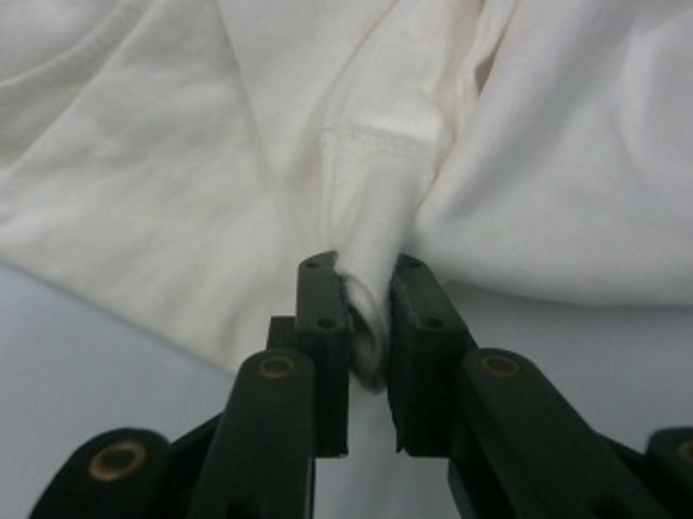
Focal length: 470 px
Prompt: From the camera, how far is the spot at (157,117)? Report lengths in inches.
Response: 5.9 in

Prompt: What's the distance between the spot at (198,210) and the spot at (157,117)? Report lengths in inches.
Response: 1.5 in

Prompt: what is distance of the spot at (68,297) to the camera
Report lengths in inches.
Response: 5.3 in

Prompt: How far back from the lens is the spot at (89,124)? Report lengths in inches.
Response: 5.8 in

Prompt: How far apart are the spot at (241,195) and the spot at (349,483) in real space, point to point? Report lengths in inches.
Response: 3.4 in

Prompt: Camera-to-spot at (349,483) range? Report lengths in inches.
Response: 4.8 in

